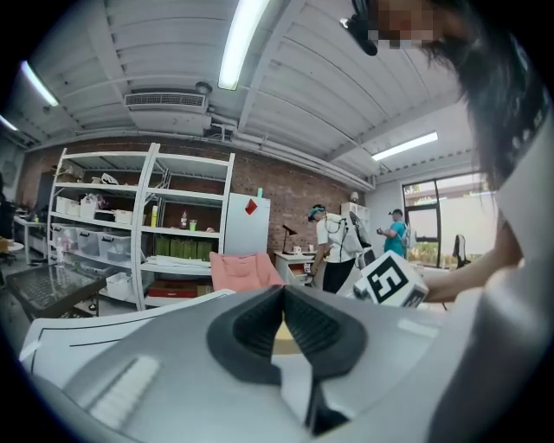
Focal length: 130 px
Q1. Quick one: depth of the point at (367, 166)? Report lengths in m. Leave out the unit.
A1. 3.02

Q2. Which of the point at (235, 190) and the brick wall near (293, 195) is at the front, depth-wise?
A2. point at (235, 190)

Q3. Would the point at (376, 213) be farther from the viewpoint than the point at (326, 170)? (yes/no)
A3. Yes.

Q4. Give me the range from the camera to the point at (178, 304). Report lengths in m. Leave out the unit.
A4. 0.38

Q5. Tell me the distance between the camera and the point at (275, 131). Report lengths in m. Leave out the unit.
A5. 2.24

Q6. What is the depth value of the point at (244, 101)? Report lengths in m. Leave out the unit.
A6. 1.53

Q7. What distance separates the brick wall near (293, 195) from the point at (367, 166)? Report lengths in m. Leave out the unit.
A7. 2.31

